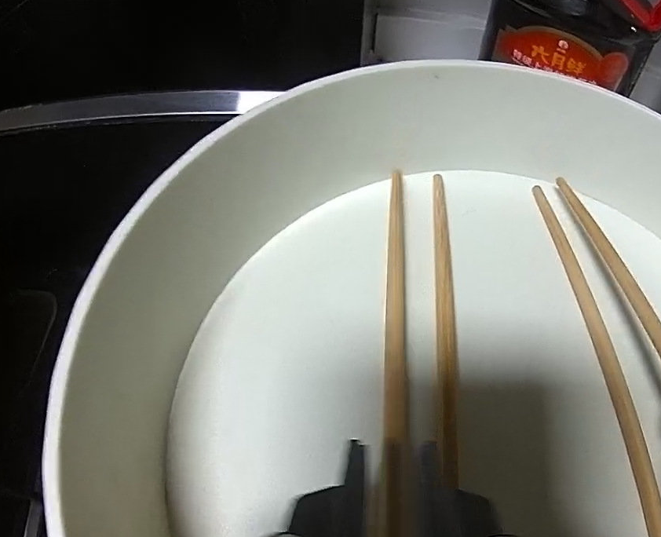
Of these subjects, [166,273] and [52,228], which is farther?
[52,228]

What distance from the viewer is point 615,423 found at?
148 millimetres

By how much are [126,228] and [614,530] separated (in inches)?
7.28

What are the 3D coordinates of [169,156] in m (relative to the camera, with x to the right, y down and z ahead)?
(-0.098, -0.070, 0.279)

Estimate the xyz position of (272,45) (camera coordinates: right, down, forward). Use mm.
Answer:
(-38, -135, 270)

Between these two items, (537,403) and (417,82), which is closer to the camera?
(537,403)

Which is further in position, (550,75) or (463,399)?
(550,75)

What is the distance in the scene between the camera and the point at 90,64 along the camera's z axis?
28.9cm

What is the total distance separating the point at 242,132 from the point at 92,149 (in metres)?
0.19

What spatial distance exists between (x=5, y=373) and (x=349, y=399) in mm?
166

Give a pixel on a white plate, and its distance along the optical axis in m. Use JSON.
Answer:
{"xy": [118, 281], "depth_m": 0.129}

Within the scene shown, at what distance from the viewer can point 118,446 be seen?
12.2 cm

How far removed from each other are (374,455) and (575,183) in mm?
164

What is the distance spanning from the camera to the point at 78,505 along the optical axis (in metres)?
0.09

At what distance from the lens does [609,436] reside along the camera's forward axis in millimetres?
146

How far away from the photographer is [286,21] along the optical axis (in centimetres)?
25.6

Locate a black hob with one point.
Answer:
(0, 45)

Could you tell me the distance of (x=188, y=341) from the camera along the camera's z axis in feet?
0.56

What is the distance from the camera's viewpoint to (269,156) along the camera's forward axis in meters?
0.18
